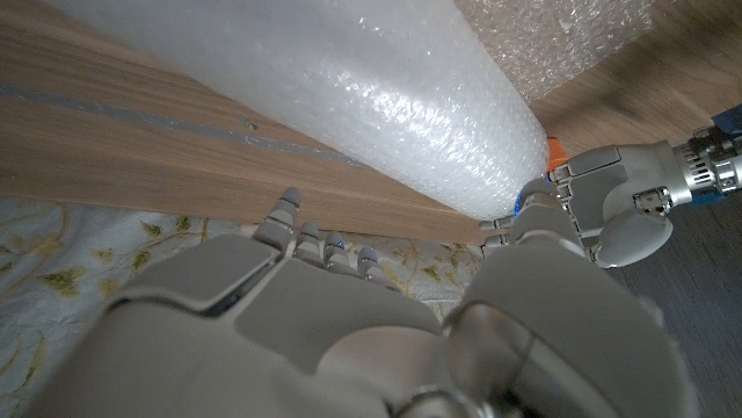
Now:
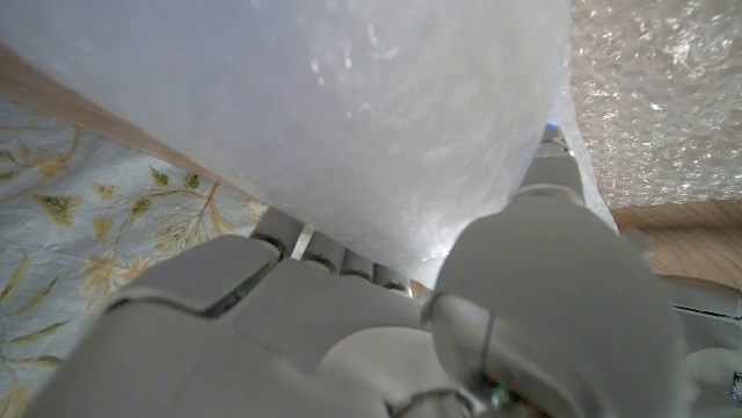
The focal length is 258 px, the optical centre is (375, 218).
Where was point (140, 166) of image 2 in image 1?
[132, 224]
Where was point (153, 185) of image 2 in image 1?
[148, 237]
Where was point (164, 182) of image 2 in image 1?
[157, 233]
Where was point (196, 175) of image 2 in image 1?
[186, 217]
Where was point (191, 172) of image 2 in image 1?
[181, 215]
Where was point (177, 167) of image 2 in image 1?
[167, 215]
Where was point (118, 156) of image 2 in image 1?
[109, 220]
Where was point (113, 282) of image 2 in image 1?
hidden
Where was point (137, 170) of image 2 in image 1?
[129, 228]
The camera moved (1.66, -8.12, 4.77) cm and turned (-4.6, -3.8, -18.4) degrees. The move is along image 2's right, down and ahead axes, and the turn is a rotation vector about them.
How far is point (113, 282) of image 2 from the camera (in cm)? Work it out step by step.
Match in image 1: hidden, so can't triangulate
Depth by eye ≈ 40.3 cm
